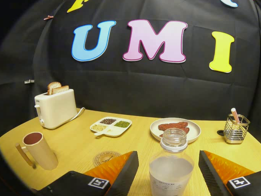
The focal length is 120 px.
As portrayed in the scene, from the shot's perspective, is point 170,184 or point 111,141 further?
point 111,141

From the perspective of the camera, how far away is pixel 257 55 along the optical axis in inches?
18.22

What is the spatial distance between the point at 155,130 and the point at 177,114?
25.9cm

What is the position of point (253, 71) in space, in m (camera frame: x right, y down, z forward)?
(0.767, -0.218, 0.497)

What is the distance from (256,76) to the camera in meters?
0.495

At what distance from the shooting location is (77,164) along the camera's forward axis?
28.6 cm

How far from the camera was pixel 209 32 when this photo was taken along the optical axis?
0.540 metres

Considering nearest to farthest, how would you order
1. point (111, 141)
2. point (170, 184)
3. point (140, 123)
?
1. point (170, 184)
2. point (111, 141)
3. point (140, 123)

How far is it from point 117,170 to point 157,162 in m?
0.059

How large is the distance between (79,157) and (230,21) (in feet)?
3.689

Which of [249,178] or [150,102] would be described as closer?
[249,178]

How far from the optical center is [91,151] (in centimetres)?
35.6

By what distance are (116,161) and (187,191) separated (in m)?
0.197

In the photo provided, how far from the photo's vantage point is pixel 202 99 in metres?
0.624

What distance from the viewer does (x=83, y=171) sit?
25.8cm

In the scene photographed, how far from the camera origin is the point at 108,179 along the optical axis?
0.271ft

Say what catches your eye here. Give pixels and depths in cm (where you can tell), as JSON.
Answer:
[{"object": "divided dish", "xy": [110, 126], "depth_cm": 51.0}, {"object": "cream toaster", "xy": [55, 108]}, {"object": "round coaster", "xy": [106, 158]}, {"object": "light wooden table", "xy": [76, 147], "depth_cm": 38.0}, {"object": "tan cup", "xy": [38, 150]}, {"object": "wire holder", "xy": [236, 129]}]

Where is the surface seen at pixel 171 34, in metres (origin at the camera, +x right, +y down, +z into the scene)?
(0.199, -0.418, 0.599)
